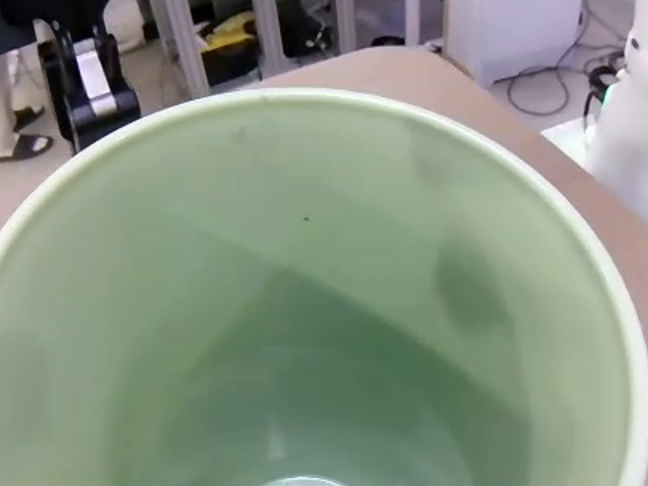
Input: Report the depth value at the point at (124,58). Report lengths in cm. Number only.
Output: 252.2
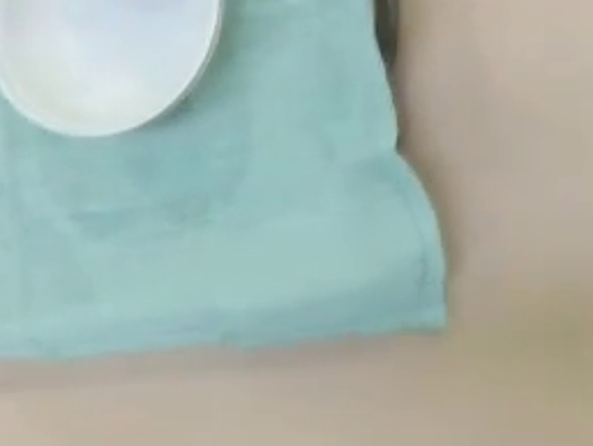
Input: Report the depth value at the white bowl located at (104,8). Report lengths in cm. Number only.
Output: 39.6
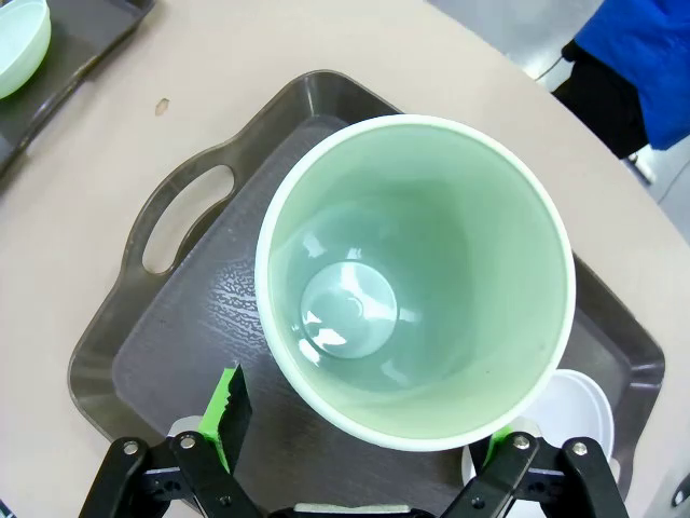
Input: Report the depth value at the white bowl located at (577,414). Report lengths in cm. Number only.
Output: 23.2
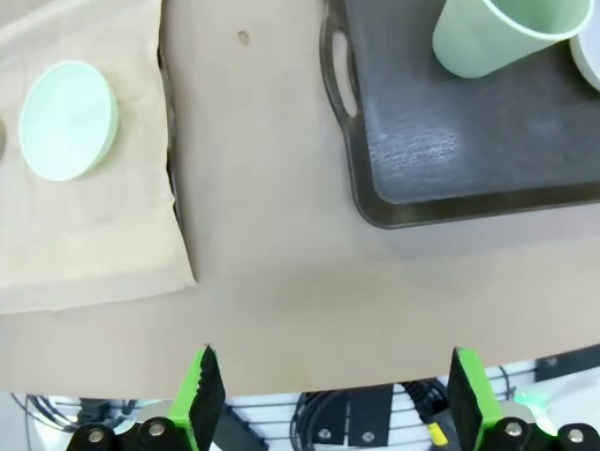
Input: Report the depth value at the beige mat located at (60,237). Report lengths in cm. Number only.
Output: 40.6
